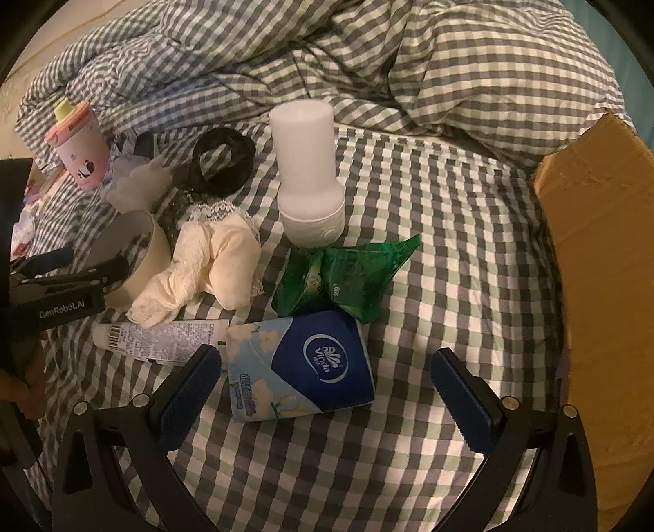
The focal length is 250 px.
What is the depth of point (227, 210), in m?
0.154
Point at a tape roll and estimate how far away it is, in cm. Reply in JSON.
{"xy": [134, 253], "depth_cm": 17.7}
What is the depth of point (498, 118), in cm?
16.7
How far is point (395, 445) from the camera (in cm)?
11.1
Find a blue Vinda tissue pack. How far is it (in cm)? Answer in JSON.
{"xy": [303, 364], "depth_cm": 11.6}
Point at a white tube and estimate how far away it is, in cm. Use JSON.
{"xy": [155, 335], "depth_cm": 13.8}
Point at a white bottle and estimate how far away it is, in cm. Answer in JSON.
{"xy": [306, 171], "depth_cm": 12.4}
